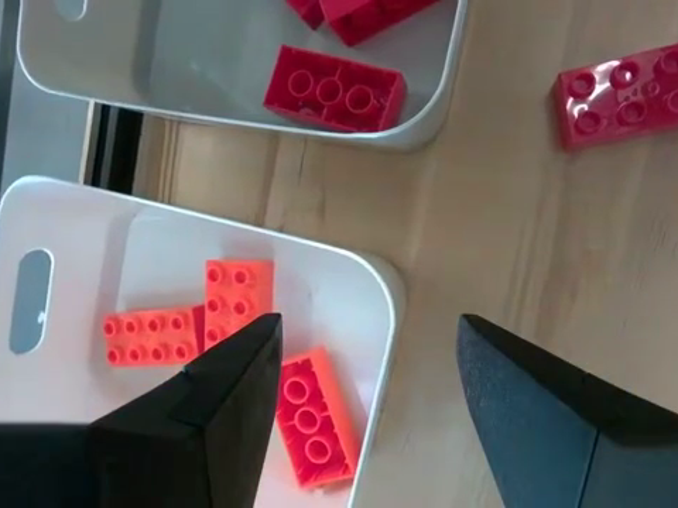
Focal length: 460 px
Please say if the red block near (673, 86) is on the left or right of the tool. right
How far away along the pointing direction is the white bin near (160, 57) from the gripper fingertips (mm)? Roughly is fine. 194 millimetres
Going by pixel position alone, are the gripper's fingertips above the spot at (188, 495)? yes
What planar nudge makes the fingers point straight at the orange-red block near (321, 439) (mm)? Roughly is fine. 17 millimetres left, then 106 millimetres down
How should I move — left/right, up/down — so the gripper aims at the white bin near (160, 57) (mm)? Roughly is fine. 113 millimetres left, then 75 millimetres up
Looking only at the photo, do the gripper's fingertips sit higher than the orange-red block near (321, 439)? yes
